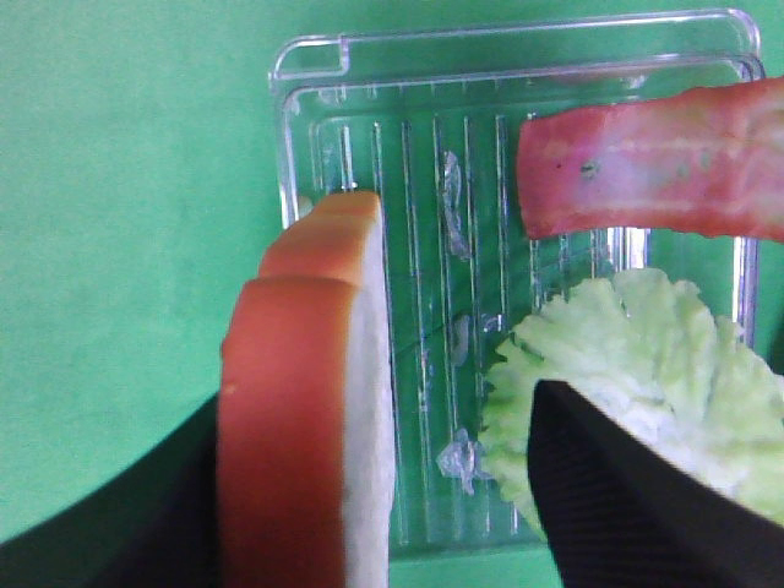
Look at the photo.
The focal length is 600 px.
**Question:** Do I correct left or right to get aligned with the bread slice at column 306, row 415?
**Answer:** Left, as far as I can tell.

